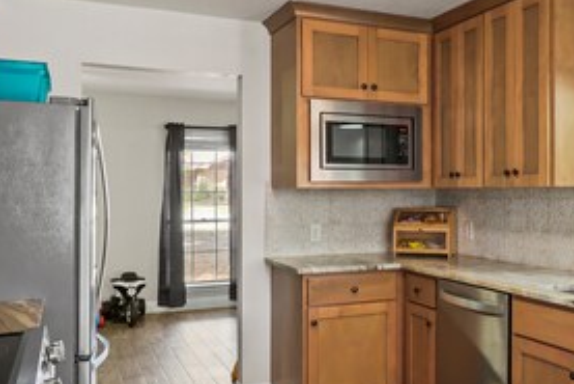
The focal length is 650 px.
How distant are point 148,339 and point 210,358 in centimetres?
98

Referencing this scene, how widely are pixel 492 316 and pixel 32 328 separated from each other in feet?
6.34

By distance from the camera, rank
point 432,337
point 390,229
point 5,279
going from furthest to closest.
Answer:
point 390,229 > point 432,337 > point 5,279

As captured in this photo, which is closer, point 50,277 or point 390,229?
point 50,277

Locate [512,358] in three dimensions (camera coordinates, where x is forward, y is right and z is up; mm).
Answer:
(2862, 1031, -755)

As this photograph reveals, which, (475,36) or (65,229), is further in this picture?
(475,36)

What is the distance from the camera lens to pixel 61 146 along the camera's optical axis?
284 cm

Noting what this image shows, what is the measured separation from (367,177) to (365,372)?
44.9 inches

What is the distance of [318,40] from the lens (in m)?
3.80

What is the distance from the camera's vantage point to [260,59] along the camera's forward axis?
4.19 metres

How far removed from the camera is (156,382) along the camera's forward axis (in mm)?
4714

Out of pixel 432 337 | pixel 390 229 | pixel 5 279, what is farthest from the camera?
pixel 390 229

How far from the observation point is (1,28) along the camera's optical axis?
12.2 ft

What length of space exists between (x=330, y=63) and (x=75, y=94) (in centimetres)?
144

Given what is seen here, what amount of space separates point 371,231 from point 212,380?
5.08 feet

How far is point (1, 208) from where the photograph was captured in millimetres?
2776

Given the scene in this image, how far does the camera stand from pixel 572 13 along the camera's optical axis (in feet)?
9.88

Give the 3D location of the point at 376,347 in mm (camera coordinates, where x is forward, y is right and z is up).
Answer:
(3756, 528, -902)

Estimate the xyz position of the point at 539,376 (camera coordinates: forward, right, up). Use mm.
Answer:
(2686, 1089, -793)

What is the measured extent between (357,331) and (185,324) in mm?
3285

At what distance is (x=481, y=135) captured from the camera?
3.53 metres

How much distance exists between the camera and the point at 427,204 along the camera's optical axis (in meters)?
4.50

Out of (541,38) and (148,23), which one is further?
(148,23)
